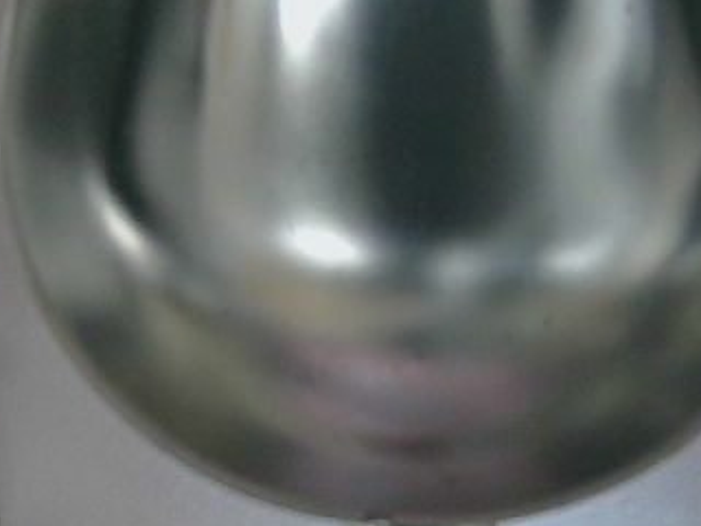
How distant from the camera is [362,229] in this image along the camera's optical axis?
10.6cm

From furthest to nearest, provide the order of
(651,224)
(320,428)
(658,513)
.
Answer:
(658,513) → (651,224) → (320,428)

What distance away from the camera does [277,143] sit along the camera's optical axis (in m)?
0.112

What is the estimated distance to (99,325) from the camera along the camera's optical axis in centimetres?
11.5

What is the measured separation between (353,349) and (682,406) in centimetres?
7.2

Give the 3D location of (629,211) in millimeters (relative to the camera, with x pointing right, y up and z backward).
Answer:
(33, 6, -120)

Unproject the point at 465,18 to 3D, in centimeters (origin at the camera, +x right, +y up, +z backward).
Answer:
(1.3, 2.9, -12.1)

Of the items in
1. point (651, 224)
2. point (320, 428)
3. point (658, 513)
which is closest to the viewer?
point (320, 428)

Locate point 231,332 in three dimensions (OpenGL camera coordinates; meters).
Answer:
(-0.013, -0.007, -0.106)

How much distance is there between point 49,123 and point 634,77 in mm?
75

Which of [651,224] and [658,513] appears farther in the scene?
[658,513]

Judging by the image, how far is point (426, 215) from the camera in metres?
0.107

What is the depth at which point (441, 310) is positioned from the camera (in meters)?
0.105

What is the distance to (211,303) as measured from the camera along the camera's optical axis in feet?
0.353

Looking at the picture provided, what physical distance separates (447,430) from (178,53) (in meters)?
0.056

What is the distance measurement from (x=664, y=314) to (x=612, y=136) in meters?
0.022

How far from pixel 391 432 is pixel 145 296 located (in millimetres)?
32

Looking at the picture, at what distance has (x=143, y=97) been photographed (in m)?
0.122

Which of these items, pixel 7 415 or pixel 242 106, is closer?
pixel 242 106

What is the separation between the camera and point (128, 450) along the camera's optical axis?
1.390 feet

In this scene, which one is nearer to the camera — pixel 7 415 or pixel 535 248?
pixel 535 248

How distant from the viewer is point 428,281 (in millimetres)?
105
